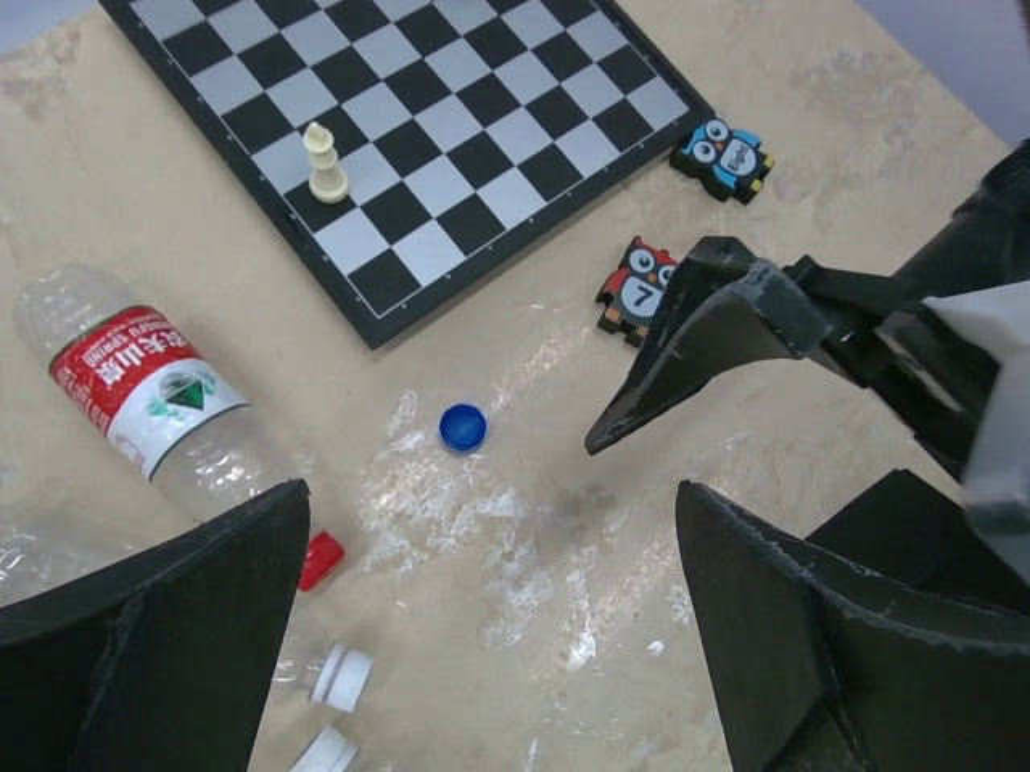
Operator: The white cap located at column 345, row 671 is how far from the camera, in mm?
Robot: Looks like 328 millimeters.
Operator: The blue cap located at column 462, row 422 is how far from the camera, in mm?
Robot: Looks like 404 millimeters.
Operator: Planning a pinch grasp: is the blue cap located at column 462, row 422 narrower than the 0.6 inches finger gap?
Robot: No.
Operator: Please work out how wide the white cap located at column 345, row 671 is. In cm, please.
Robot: Around 2.3 centimeters across.
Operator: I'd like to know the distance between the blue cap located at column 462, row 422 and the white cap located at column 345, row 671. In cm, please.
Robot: About 15.8 centimeters apart.
